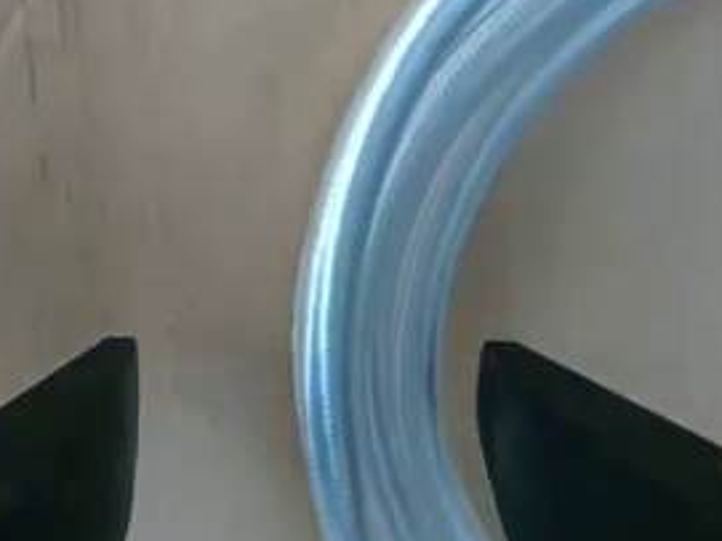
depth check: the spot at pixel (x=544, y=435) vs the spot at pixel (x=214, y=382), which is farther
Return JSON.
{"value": "spot at pixel (x=214, y=382)"}

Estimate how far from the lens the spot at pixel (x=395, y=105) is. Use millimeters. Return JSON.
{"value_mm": 110}

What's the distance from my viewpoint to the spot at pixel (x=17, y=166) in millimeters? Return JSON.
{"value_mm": 104}

